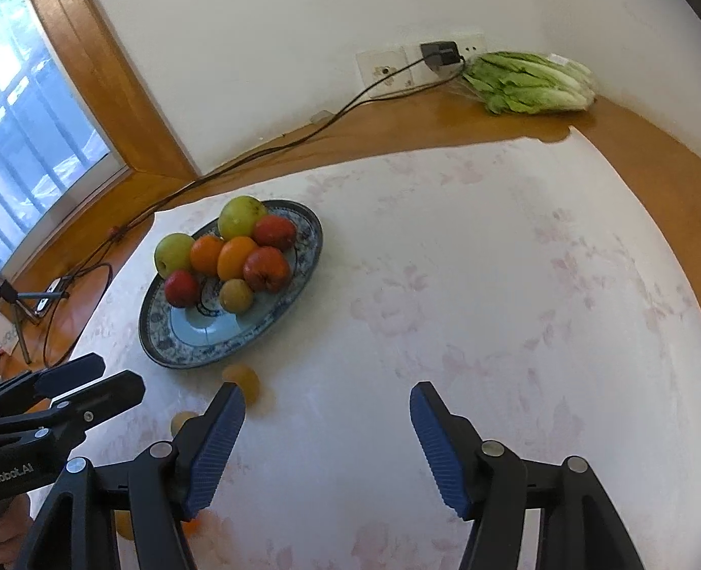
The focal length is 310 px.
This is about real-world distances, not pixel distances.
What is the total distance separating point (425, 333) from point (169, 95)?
510mm

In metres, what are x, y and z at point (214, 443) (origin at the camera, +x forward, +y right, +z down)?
(0.078, -0.040, 0.046)

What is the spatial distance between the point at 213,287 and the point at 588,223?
0.30 m

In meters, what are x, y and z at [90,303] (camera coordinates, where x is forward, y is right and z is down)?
(0.342, -0.380, 0.020)

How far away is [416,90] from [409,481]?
1.869 feet

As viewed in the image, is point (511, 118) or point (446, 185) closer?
point (446, 185)

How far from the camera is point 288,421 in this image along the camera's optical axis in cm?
15.7

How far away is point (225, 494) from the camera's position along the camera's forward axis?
13.4 centimetres

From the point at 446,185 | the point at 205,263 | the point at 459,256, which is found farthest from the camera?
the point at 446,185

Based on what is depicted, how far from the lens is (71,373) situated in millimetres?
141

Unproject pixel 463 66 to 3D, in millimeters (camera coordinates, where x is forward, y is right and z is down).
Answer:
(363, 172, -327)

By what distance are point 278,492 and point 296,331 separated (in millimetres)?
100

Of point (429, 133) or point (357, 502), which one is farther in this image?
point (429, 133)

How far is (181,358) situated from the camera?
0.19 metres

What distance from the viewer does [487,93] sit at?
1.170 ft

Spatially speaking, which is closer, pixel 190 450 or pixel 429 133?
pixel 190 450

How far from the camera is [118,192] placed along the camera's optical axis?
43.0 cm

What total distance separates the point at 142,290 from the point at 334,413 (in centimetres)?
26.6

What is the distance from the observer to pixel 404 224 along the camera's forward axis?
9.24 inches

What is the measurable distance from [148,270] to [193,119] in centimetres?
27.9

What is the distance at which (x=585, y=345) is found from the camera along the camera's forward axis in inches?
5.21

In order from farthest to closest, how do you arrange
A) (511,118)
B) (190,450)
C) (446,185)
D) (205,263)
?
(511,118)
(446,185)
(205,263)
(190,450)

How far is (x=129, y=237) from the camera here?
0.44 metres
